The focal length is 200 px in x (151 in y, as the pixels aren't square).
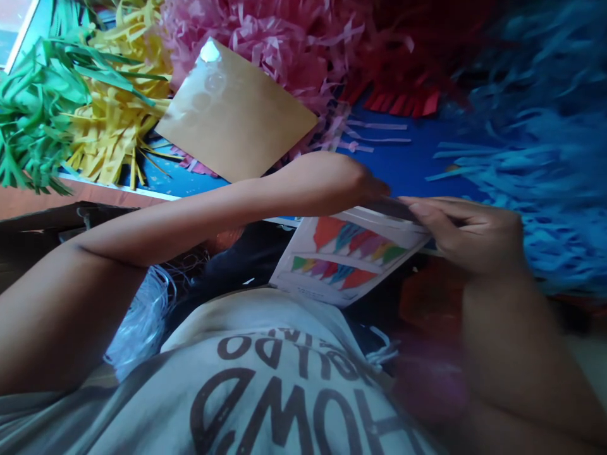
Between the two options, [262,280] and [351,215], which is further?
[262,280]

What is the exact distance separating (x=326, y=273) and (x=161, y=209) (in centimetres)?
24.4

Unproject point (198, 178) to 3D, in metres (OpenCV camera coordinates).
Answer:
(-0.162, -0.102, 0.287)

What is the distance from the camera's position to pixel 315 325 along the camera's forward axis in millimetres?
309

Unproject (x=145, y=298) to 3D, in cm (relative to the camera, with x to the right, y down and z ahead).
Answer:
(-32.9, 19.9, 37.1)

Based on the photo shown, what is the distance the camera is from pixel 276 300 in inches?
13.13

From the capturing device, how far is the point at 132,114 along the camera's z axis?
0.884ft

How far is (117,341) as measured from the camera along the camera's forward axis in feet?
1.088

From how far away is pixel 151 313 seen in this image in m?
0.373

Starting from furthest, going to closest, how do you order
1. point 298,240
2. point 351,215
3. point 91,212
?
point 91,212
point 298,240
point 351,215

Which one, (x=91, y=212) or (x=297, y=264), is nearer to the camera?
(x=297, y=264)

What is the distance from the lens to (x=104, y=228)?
6.80 inches

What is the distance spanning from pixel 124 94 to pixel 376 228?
0.438m

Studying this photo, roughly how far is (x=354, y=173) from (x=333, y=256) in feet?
0.515

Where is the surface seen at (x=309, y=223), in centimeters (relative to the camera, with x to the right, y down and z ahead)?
(0.6, -0.6, 26.1)

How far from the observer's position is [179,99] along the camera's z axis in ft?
0.845

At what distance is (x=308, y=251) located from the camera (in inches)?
11.24

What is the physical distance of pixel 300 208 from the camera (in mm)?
181

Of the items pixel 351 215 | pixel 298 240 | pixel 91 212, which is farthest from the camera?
pixel 91 212

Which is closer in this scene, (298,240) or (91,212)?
(298,240)

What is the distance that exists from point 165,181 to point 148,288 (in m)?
0.302

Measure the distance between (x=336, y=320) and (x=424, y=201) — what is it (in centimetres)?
27.7

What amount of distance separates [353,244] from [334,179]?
127 mm
